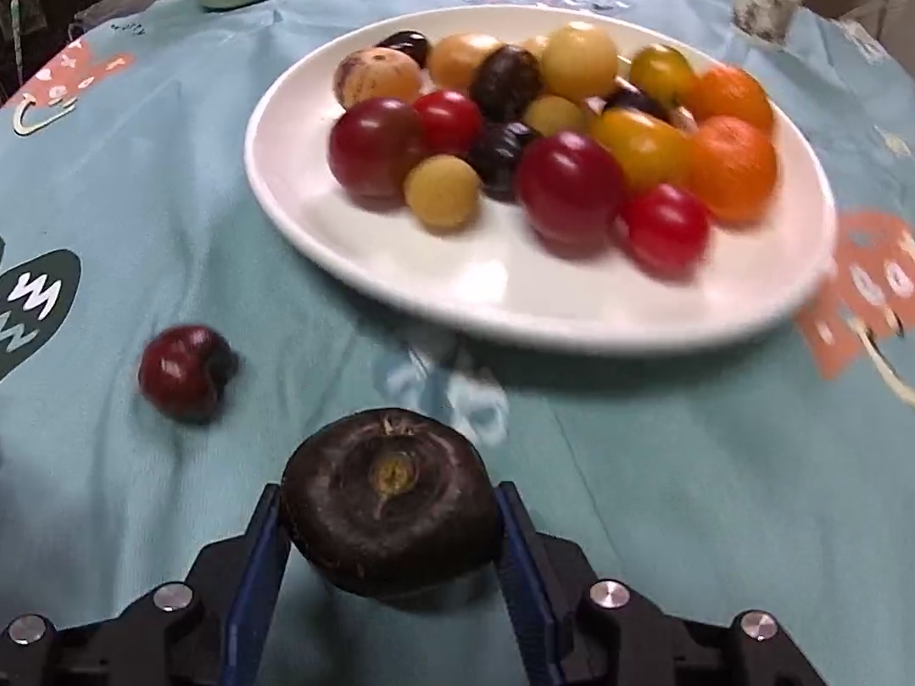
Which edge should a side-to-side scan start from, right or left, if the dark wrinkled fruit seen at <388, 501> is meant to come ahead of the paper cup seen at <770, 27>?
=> Left
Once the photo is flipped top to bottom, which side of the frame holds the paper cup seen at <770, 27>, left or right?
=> Right
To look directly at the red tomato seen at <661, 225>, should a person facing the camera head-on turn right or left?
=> Left
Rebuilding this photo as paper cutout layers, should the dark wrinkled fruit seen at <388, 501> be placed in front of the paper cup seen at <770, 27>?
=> Yes
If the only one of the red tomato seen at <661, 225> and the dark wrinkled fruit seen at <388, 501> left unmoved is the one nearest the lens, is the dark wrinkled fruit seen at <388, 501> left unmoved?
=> Yes
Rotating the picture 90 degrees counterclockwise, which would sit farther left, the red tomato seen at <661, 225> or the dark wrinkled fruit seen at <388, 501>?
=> The red tomato
